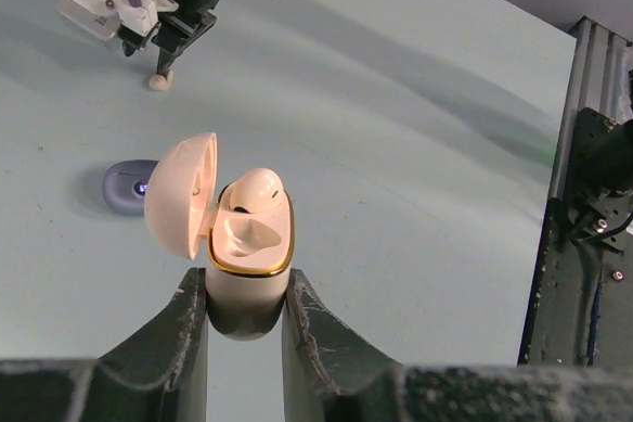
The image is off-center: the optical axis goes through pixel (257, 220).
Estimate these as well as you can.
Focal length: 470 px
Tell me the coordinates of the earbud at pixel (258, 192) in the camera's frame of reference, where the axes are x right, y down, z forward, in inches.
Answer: (0.0, -0.3, 5.2)
